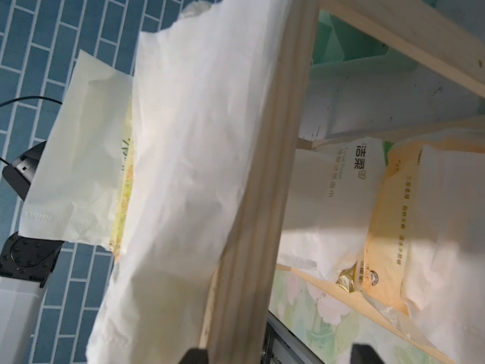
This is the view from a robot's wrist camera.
[request] distance from camera to the orange-yellow pack at pixel [389, 228] in inches?
[reply] From the viewpoint of this photo, the orange-yellow pack at pixel [389, 228] is 7.9 inches away.
[request] I'd like to know which is nearer the camera: the top board at pixel [254, 228] or the spot at [9, 46].
[reply] Looking at the top board at pixel [254, 228] and the spot at [9, 46], the camera sits closer to the top board at pixel [254, 228].
[request] Is the gap between the camera and the spot at [266, 65] smaller than 8 inches? True or false?
[reply] true
[request] Range to the spot at [55, 20] in inches?
[reply] The photo places the spot at [55, 20] at a depth of 29.0 inches.
[request] how far is the top board at pixel [254, 228] from the orange-yellow pack at pixel [389, 228] in real life
Report lengths in inches.
[reply] The vector from the orange-yellow pack at pixel [389, 228] to the top board at pixel [254, 228] has a length of 5.2 inches.
[request] Can you tell how far the spot at [250, 42] is from the camera in inches?
[reply] In this image, the depth of the spot at [250, 42] is roughly 4.0 inches.
[request] Can you tell how far the spot at [42, 58] is from the camera in inches?
[reply] The distance between the lens and the spot at [42, 58] is 28.9 inches.
